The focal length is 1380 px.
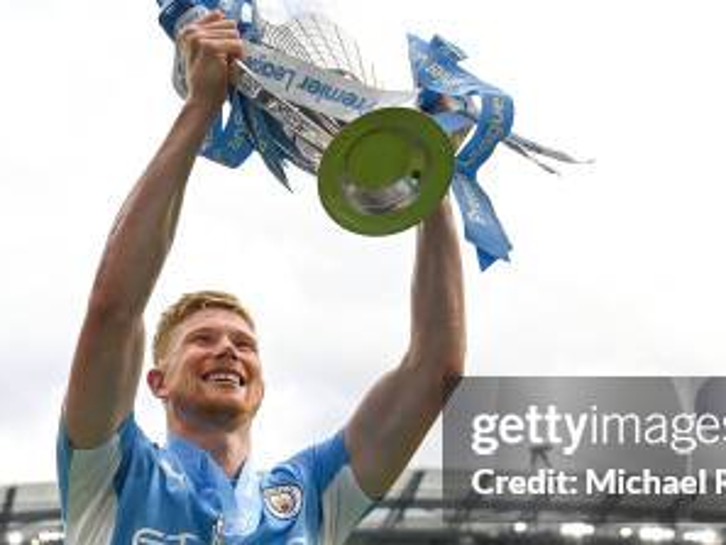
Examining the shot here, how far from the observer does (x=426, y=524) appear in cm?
4734

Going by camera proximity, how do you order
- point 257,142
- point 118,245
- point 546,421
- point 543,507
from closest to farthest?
point 118,245, point 257,142, point 546,421, point 543,507

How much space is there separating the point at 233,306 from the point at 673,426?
3198 centimetres

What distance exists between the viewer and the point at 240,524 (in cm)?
256

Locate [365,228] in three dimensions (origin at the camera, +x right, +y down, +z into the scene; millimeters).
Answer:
(4, -78, 2458)

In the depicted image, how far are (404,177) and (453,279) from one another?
1.36 ft

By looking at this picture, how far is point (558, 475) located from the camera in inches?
1667

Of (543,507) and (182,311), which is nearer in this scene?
(182,311)

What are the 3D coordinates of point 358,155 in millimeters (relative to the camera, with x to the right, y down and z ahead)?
(-9, -207, 2439)

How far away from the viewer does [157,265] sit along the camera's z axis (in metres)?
2.37

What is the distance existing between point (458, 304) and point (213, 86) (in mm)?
707

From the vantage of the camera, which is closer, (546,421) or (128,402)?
(128,402)

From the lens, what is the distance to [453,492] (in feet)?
147

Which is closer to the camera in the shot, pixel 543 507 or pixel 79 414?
pixel 79 414

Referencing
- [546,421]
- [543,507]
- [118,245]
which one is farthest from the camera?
[543,507]

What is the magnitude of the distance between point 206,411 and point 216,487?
165 millimetres

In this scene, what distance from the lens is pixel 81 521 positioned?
2.53 meters

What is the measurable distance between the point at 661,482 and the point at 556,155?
39448mm

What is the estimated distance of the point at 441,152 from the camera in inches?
97.5

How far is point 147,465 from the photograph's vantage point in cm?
253

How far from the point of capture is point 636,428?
3452 cm

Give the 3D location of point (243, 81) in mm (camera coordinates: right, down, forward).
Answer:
(-229, -364, 2639)

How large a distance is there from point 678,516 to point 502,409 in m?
11.3
